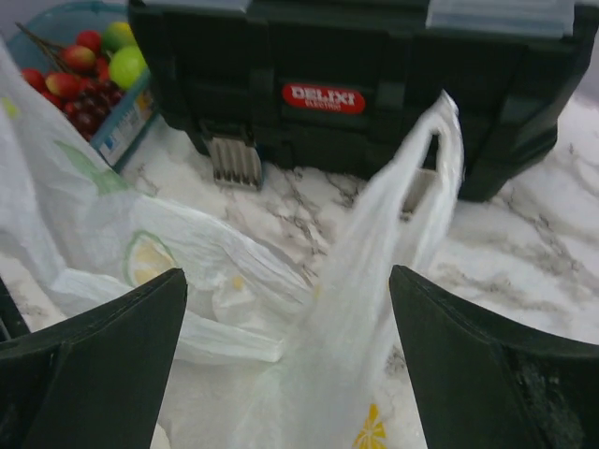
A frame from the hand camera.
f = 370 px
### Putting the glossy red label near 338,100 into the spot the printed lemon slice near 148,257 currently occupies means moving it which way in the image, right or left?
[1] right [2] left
2

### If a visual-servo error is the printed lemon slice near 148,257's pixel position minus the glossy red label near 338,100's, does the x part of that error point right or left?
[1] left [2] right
1

